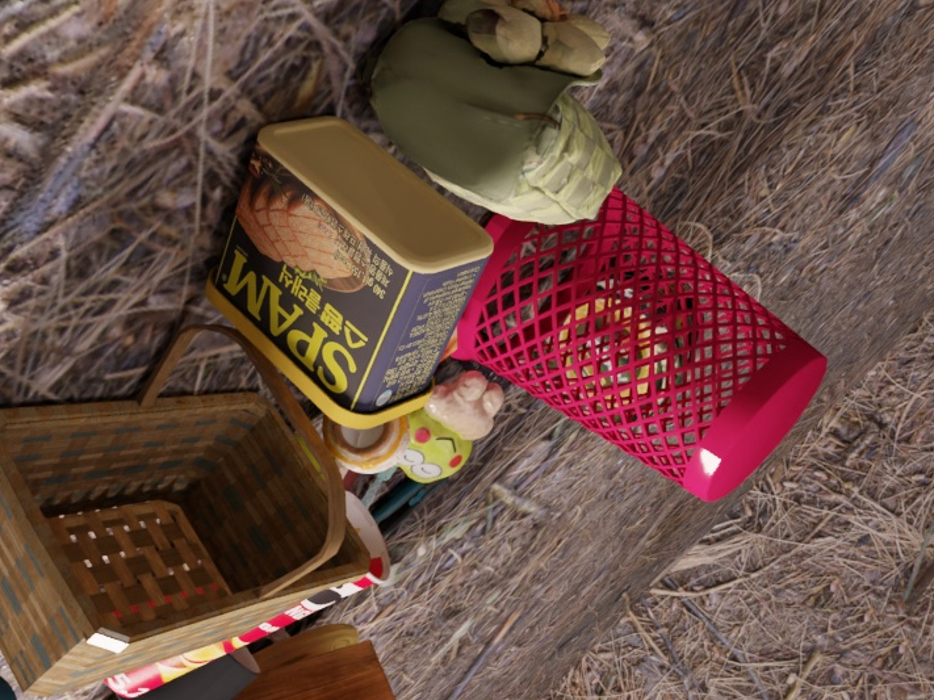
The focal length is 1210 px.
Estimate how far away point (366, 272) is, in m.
0.60
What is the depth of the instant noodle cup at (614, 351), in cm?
107.3
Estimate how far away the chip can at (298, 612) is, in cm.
86.8
